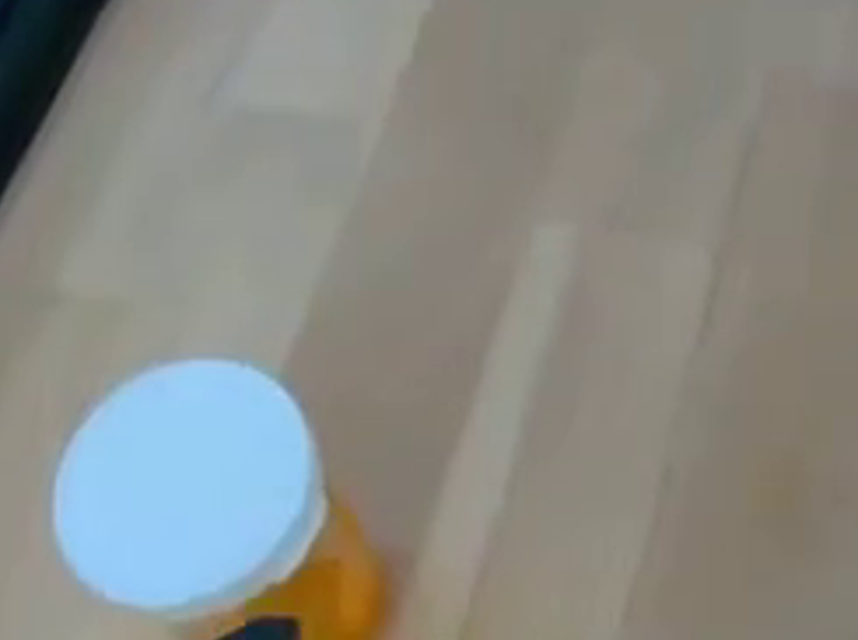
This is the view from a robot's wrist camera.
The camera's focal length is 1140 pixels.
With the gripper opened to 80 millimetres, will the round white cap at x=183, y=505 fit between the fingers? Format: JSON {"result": true}
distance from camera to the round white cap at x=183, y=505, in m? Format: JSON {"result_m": 0.188}
